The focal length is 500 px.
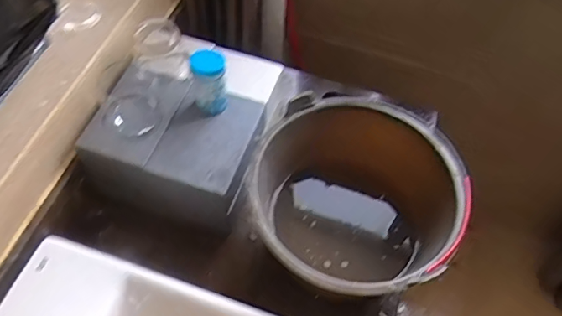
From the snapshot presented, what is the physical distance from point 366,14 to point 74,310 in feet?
2.65

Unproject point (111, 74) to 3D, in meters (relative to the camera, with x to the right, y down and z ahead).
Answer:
(-0.248, -0.122, 0.726)

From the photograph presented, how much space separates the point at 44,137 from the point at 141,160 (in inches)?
5.23

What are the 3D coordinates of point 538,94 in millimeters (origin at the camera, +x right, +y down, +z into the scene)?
(570, -141, 1094)

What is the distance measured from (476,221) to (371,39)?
0.62 metres

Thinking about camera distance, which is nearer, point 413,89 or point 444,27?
point 444,27

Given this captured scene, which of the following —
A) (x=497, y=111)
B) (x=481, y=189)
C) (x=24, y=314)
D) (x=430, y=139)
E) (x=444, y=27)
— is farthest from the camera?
(x=481, y=189)

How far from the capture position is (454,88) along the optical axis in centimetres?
115.7

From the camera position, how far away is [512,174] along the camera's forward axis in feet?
4.23

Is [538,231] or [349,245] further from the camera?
[538,231]

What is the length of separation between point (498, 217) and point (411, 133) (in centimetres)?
83.8

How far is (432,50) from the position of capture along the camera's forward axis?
3.554 feet

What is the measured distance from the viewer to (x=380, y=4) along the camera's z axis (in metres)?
1.03

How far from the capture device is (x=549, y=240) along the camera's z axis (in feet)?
4.49

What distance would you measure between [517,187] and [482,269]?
10.49 inches

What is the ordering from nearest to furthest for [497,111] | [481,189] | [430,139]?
[430,139]
[497,111]
[481,189]

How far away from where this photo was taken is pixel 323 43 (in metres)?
1.17

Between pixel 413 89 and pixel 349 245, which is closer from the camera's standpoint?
pixel 349 245

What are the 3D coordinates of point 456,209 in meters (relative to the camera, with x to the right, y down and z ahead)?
(0.215, 0.064, 0.605)

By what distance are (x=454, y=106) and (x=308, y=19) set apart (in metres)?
0.41

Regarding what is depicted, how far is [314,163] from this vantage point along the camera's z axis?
2.745 ft

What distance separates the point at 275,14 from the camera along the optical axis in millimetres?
950

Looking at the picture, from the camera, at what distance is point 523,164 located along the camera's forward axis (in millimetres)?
1257
